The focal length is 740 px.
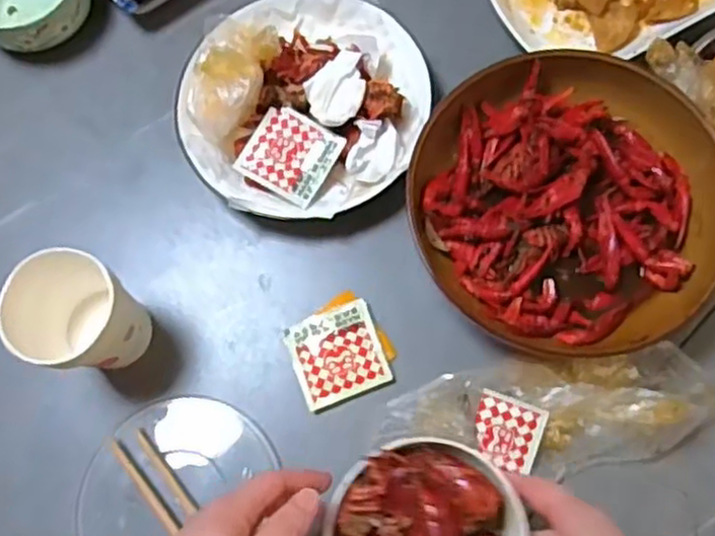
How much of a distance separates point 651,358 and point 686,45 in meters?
0.252

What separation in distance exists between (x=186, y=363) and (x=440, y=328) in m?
0.197

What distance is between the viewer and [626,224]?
535mm

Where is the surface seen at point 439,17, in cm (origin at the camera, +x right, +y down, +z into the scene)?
(7.1, -21.6, 62.0)

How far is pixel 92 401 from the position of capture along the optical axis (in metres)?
0.584

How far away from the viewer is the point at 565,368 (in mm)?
533

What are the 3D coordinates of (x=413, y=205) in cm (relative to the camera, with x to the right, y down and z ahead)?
(4.2, -4.7, 53.8)

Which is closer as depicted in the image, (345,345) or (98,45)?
(345,345)

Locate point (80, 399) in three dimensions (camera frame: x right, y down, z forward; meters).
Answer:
(-0.207, 0.097, 0.586)

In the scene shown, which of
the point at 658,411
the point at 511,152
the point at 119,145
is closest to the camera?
the point at 658,411

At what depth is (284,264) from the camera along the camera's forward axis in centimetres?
59.8

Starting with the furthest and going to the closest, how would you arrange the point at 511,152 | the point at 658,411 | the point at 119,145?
the point at 119,145
the point at 511,152
the point at 658,411

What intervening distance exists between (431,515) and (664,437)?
0.192 metres

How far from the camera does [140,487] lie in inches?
21.76

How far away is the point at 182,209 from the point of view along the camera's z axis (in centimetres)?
62.3

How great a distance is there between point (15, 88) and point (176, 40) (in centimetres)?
14.5

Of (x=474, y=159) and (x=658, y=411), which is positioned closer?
(x=658, y=411)

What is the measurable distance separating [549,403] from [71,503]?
348 millimetres

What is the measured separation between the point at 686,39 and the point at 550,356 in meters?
0.293

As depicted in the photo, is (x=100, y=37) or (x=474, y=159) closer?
(x=474, y=159)

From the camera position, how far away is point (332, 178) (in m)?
0.586

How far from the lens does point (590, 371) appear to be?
1.732ft

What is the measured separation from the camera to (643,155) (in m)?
0.553
